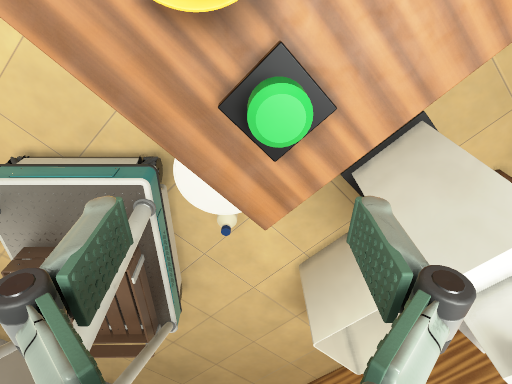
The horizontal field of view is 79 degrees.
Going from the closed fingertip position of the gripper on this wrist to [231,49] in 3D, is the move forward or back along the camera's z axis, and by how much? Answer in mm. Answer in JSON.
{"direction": "forward", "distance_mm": 171}

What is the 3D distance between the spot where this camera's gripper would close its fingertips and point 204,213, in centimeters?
125.4

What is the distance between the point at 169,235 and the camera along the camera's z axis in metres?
1.29

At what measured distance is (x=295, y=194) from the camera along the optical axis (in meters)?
0.40

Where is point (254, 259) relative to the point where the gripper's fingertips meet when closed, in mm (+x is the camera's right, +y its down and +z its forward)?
(-1, 320, 1384)

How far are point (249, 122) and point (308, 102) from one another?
5.9 centimetres

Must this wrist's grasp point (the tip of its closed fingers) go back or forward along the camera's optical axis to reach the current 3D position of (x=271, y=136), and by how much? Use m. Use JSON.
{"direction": "forward", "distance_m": 0.167}

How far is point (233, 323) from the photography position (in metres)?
1.78

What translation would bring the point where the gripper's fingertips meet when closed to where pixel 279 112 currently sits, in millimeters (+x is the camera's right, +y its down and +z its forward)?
(29, -86, 154)

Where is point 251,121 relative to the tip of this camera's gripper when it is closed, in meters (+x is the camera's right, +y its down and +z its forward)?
(0.002, -0.079, 0.162)

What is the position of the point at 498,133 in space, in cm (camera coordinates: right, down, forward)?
(93.8, -22.6, 119.7)

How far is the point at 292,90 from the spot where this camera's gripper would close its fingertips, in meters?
0.18

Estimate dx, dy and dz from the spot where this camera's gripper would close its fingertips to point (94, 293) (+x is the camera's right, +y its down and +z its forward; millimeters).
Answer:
(-48, 23, -30)

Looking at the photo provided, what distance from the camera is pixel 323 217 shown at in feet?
4.57

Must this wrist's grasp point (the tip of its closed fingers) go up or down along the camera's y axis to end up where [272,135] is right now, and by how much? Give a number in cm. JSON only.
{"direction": "up", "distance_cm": 6.7}

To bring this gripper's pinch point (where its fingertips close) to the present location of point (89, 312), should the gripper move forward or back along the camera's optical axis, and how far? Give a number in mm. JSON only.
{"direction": "back", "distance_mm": 34}

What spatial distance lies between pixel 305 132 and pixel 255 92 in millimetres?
62

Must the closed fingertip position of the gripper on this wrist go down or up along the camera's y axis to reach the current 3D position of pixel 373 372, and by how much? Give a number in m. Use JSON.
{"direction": "down", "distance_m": 0.030}

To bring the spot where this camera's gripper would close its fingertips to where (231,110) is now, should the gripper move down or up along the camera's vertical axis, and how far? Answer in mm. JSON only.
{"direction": "up", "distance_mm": 97}

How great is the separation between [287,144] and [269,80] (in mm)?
64
